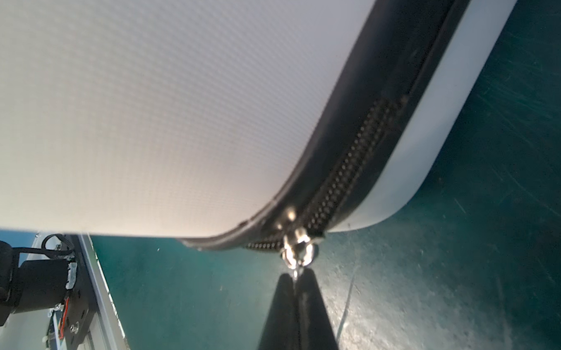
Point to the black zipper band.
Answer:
(355,165)

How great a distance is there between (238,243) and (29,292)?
471 millimetres

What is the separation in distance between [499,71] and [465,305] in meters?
0.12

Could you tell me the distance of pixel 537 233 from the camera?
13.0 centimetres

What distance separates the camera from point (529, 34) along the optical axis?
136 mm

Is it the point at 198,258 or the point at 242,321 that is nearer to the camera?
the point at 242,321

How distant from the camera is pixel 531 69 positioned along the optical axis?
13.5cm

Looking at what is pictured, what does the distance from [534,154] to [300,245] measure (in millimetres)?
126

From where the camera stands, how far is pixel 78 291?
0.44 m

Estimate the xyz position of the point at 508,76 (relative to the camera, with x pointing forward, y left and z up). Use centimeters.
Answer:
(14.1, -12.3, 5.0)

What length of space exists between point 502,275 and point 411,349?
6.0 cm

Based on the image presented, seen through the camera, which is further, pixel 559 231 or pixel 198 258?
pixel 198 258

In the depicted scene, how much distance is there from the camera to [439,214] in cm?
15.6

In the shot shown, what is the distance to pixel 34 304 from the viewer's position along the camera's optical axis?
1.382ft

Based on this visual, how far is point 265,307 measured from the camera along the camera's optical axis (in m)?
0.23

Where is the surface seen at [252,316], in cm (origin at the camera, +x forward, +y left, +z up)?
(23.3, 2.1, -10.1)

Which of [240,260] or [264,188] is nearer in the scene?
[264,188]

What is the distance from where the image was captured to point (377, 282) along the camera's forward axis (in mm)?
174
